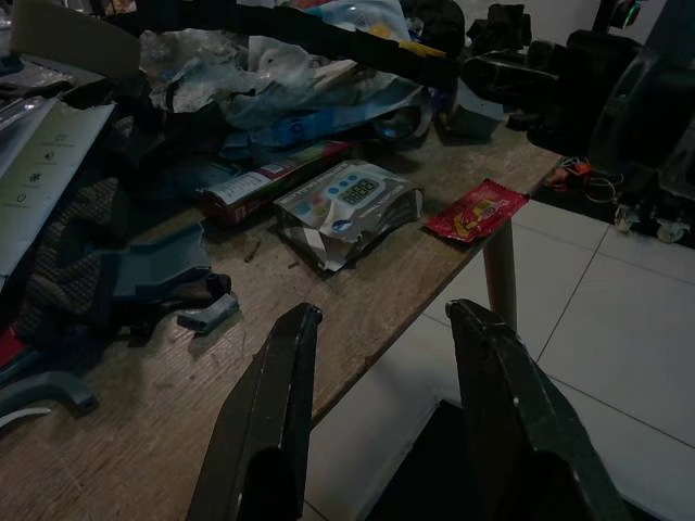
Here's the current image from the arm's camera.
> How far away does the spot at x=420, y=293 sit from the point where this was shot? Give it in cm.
27.9 cm
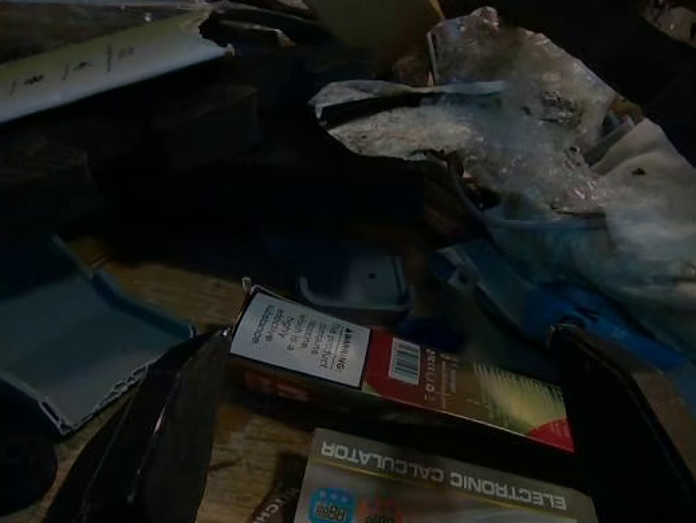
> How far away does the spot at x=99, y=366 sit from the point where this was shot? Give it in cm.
16.7 cm
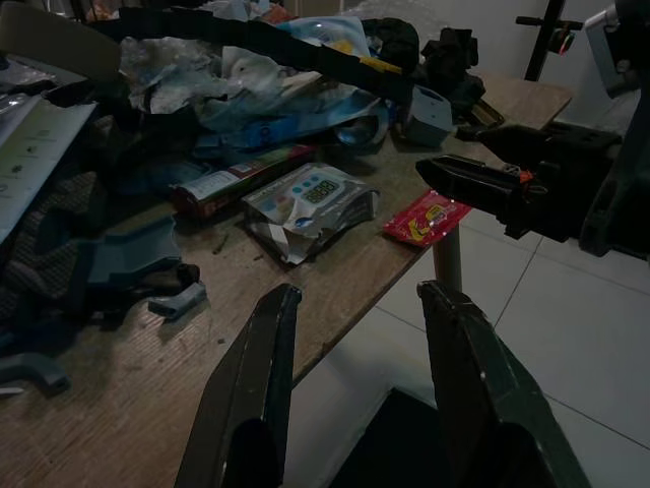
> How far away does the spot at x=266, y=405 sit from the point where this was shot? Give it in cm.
6.8 cm
